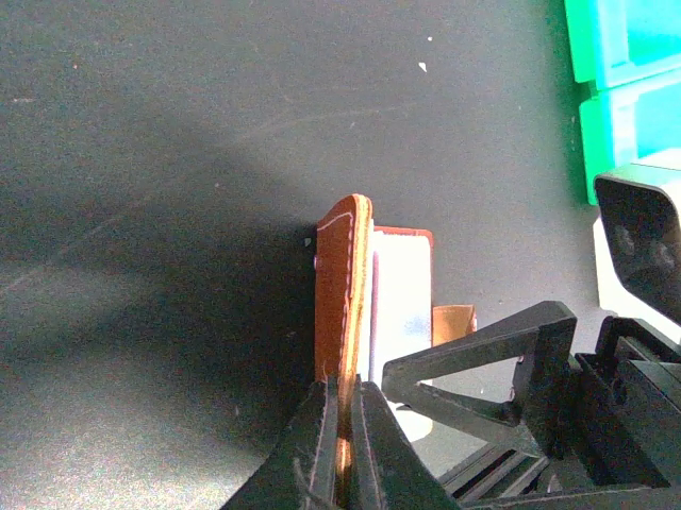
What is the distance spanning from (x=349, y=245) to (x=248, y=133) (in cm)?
6.4

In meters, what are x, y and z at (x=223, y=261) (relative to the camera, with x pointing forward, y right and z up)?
(0.136, -0.038, -0.001)

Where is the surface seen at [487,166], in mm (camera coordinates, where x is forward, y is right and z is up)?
(264, 93, 58)

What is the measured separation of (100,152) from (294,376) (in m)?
0.098

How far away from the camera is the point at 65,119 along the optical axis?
0.105m

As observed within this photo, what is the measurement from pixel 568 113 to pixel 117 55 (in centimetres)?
37.7

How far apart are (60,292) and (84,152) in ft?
0.120

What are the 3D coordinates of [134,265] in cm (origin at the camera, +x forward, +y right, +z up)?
(11.7, -5.8, -0.2)

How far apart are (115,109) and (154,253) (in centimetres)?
4.1

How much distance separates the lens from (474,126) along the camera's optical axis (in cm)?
25.1

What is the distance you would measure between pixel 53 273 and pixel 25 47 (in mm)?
55

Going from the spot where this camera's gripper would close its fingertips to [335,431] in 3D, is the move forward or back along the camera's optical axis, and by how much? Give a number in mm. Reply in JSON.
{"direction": "back", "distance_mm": 24}

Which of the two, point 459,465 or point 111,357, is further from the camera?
point 459,465

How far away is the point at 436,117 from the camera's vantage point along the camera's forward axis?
0.731ft

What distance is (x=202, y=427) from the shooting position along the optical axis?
13.1 cm

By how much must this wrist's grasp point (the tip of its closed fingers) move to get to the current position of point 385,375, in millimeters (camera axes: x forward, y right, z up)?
(74, 17, -14)

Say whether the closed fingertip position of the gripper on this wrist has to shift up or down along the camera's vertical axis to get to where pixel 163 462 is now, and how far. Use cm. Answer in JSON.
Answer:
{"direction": "down", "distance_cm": 2.8}

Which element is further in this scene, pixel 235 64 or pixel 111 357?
pixel 235 64

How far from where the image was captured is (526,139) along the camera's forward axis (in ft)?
1.004

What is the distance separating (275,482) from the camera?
0.053 m

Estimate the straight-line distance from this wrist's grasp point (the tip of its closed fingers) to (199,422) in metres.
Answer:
0.060

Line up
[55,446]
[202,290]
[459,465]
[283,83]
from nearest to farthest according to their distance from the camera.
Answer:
1. [55,446]
2. [202,290]
3. [283,83]
4. [459,465]

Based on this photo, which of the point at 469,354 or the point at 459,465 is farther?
the point at 459,465

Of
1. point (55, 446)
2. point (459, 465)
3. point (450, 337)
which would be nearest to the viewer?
point (55, 446)

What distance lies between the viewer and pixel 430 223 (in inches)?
8.62

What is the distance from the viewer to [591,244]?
1.389ft

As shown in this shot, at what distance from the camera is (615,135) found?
0.358m
